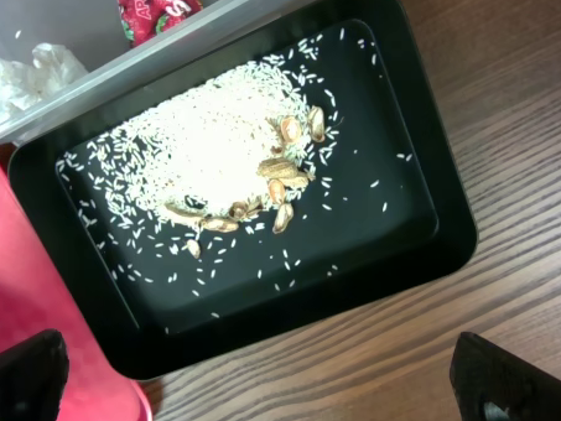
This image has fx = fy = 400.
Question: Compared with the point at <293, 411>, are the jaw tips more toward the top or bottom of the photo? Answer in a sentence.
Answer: The jaw tips are nearer the top of the photo than the point at <293, 411>.

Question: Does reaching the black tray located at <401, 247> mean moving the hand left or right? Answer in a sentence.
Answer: To grasp the black tray located at <401, 247>, the jaws have to slide right.

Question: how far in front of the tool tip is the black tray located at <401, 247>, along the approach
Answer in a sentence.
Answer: Looking down the gripper's axis, the fingertips are behind the black tray located at <401, 247> by 0.184 m.

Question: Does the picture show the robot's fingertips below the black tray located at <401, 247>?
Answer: Yes.

